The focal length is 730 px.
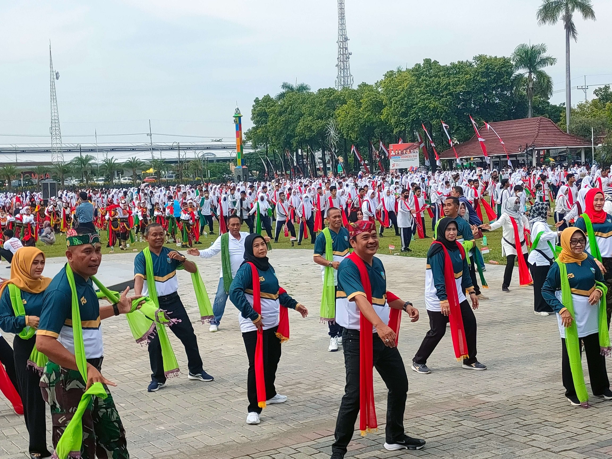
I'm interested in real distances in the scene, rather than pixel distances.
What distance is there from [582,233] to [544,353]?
2493 millimetres

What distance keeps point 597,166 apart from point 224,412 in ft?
138

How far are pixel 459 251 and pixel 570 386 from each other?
2011mm

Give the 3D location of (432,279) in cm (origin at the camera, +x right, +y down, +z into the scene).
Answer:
(139, 55, 800)

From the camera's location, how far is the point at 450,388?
736 centimetres

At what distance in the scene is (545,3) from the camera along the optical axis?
201 feet

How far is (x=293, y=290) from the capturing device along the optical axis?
1407cm

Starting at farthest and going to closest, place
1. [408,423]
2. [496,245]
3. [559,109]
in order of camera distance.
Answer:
[559,109]
[496,245]
[408,423]

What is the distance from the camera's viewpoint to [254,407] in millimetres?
6492

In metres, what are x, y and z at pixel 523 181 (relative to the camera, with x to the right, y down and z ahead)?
(9.52, -2.09, 31.84)

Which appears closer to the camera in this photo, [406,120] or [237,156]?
[406,120]

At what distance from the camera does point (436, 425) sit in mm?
6184

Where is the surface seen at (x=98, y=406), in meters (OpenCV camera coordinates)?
(-1.31, 1.12, 4.61)

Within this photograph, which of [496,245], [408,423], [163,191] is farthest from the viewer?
[163,191]

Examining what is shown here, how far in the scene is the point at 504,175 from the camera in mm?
38938

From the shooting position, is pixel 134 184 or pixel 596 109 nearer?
pixel 596 109

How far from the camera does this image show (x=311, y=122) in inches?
2884

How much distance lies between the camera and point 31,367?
5711 millimetres

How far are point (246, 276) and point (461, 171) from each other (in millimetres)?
39440

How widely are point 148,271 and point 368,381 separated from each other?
11.1 feet

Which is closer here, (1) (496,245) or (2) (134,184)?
(1) (496,245)

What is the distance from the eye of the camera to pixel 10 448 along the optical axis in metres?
6.08

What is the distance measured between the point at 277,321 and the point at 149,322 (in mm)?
1649
